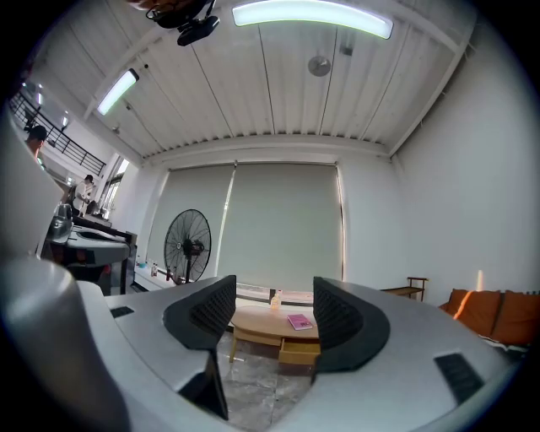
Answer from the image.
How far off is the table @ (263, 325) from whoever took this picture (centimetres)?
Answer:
89 cm
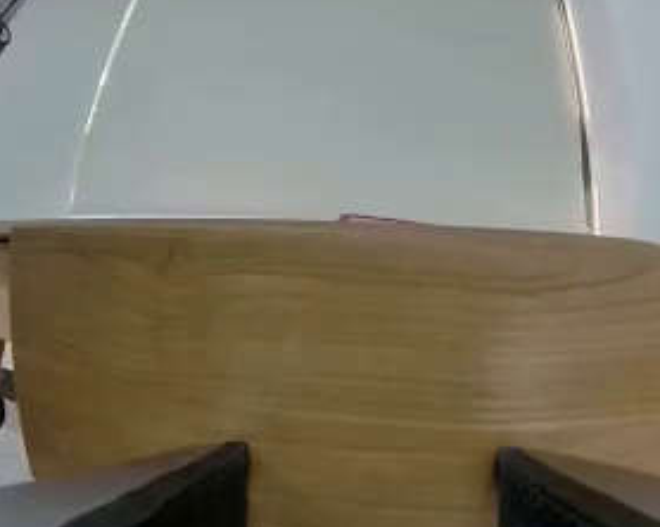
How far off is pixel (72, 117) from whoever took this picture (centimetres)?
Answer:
124 cm
